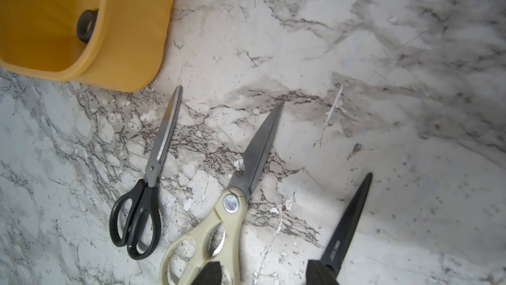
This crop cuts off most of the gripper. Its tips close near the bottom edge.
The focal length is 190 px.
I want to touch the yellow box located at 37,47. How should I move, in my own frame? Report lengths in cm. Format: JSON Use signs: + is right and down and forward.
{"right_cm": -20.6, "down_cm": -10.3, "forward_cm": 13.9}
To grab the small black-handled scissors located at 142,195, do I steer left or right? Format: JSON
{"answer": "left"}
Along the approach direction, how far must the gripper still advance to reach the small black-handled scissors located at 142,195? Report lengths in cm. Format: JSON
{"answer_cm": 9.3}
